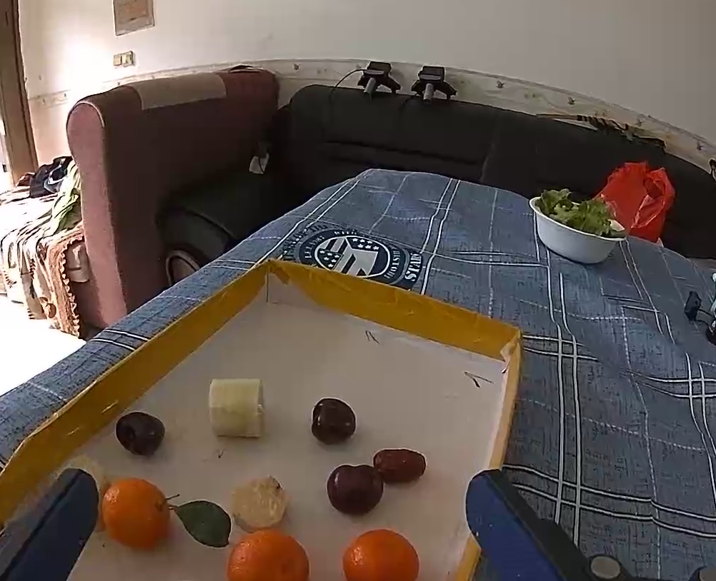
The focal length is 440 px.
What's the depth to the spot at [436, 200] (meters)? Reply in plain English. The scene depth at the spot at [436, 200] is 0.669 m.
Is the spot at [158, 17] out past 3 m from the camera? No.
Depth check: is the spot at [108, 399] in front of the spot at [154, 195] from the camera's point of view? Yes.
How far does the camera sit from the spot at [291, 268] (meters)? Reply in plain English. The distance from the camera to the spot at [291, 268] is 0.382 m.
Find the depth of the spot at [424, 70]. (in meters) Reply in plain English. The distance from the camera to the spot at [424, 70] is 1.577 m.
